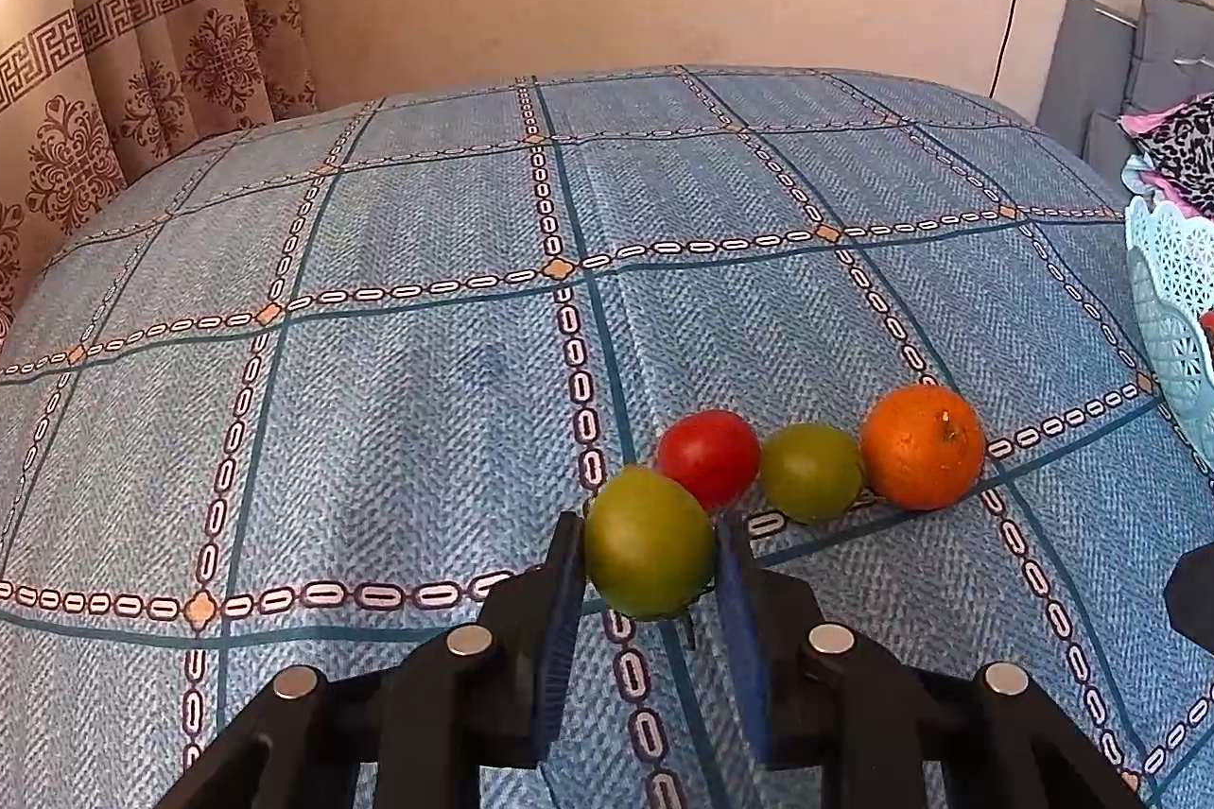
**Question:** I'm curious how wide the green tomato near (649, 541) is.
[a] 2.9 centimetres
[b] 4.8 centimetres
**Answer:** [a] 2.9 centimetres

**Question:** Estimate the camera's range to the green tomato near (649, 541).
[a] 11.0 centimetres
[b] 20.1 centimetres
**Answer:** [a] 11.0 centimetres

